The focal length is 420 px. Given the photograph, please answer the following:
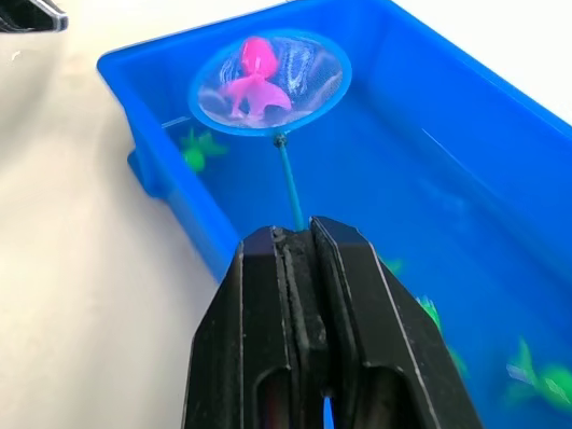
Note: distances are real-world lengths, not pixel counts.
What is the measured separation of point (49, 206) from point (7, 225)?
0.026 meters

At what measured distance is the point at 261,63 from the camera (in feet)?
0.594

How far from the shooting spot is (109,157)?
27.7 centimetres

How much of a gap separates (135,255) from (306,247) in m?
0.183

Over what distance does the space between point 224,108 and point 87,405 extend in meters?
0.152

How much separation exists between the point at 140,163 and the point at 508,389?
228 millimetres

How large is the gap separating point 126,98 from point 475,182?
0.698 feet

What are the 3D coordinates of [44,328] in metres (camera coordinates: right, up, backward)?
(-0.125, -0.059, -0.211)

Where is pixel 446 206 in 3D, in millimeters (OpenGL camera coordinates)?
(96, 5, -258)

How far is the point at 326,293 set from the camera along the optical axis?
0.069m

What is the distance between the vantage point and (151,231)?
246mm

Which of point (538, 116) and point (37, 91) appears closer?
point (538, 116)

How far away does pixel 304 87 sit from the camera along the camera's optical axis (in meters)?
0.193

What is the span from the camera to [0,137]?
0.939ft

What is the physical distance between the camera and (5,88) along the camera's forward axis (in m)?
0.318

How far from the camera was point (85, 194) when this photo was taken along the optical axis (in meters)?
0.260

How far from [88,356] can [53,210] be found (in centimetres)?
9.9

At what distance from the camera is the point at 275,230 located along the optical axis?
8.1cm

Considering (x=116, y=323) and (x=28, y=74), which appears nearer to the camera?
(x=116, y=323)

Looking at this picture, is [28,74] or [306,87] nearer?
[306,87]

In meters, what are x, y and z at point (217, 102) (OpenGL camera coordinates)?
(-0.032, 0.052, -0.195)
